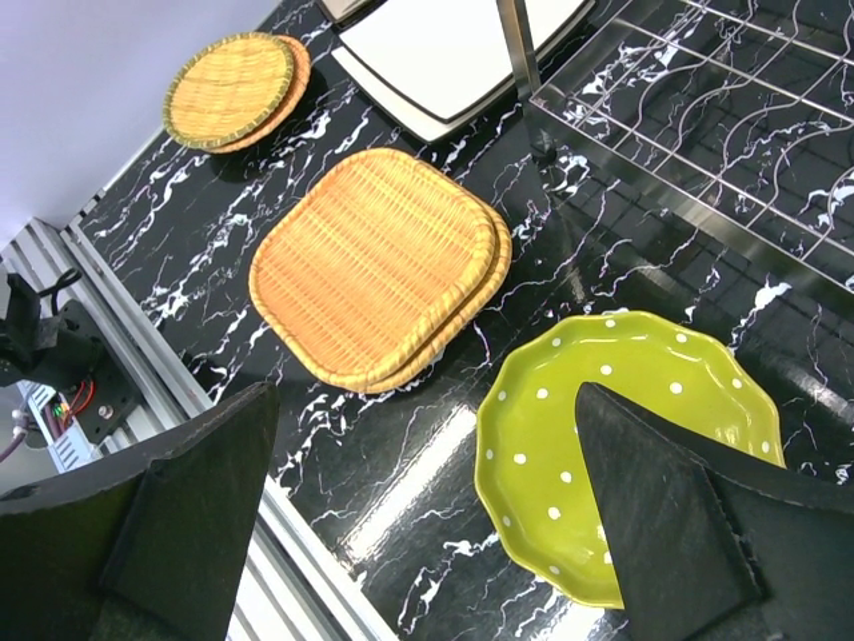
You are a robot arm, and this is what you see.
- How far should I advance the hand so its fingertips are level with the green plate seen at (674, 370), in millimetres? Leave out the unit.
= 127
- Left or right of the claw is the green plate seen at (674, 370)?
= right
